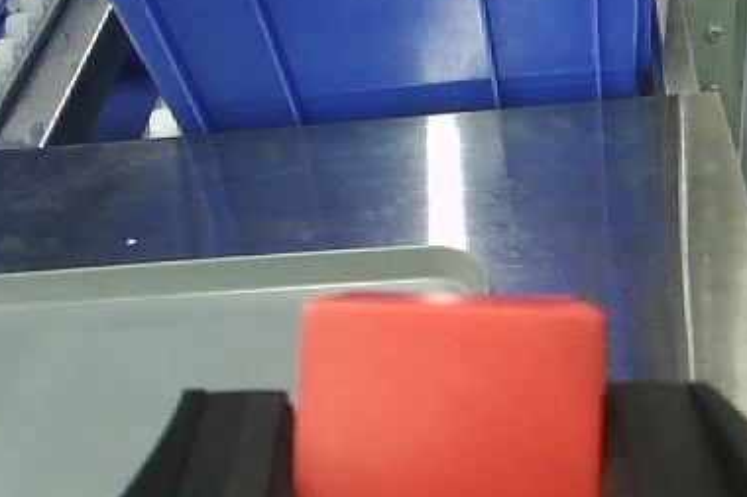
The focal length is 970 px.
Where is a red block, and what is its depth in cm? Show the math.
Pixel: (451, 409)
Edges: (296, 453), (600, 460)
Span in the image = sqrt((600 - 296)^2 + (460 - 453)^2) = 304 px
Physical span ≈ 3.3 cm
Depth = focal length * physical span / span in the image = 970 * 3.3 / 304 = 10.5 cm
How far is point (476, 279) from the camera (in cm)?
46.4
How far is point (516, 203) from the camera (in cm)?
52.8
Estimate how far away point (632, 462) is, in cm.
9.9
